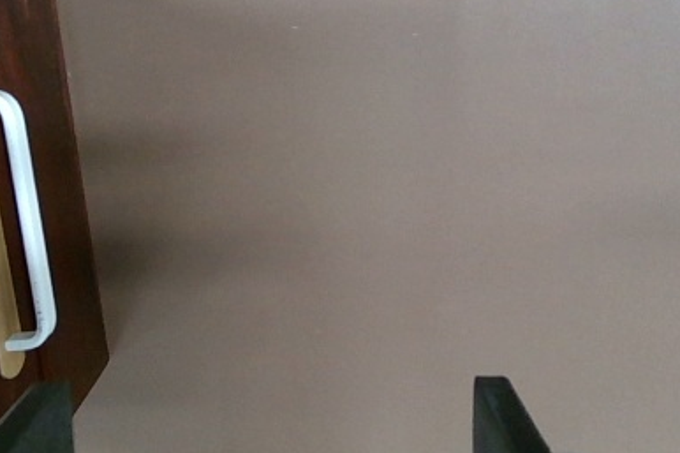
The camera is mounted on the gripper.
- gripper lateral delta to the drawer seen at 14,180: Left by 17.7 cm
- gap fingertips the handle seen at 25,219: 32.0 cm
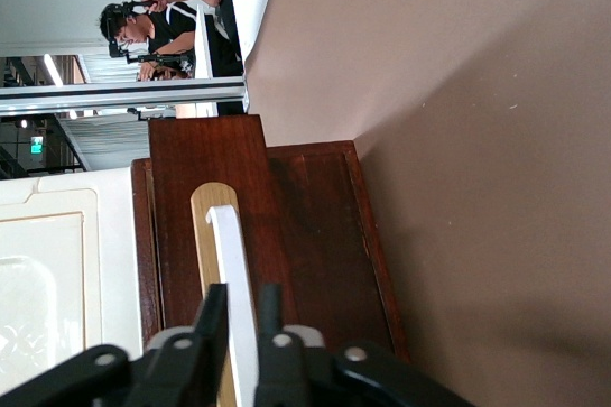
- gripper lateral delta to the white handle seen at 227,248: Left by 1.1 cm
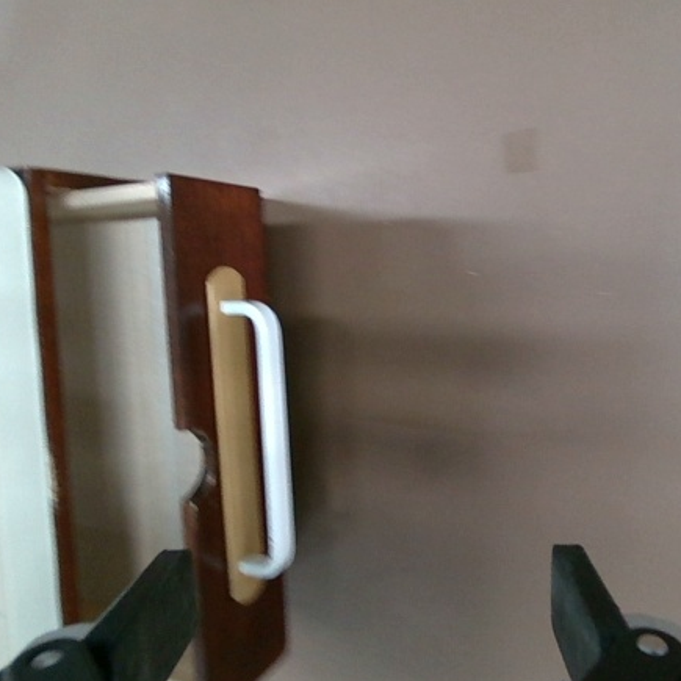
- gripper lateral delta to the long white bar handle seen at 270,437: Left by 7.4 cm
